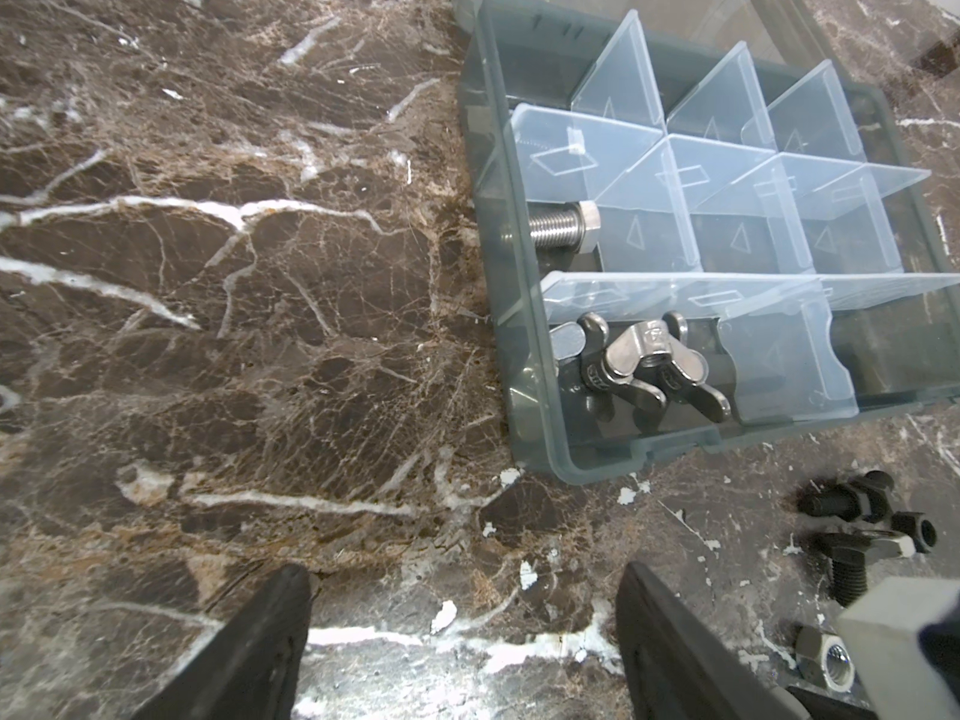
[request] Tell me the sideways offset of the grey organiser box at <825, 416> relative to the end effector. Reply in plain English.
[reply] Roughly 17.0 cm right.
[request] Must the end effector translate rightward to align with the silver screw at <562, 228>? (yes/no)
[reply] yes
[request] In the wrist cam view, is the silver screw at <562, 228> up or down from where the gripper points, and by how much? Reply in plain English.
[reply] Move 5.2 cm up.
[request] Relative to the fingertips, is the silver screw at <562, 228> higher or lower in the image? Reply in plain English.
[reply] In the image, the silver screw at <562, 228> appears higher than the fingertips.
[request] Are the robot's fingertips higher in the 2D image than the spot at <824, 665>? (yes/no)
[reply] Yes.
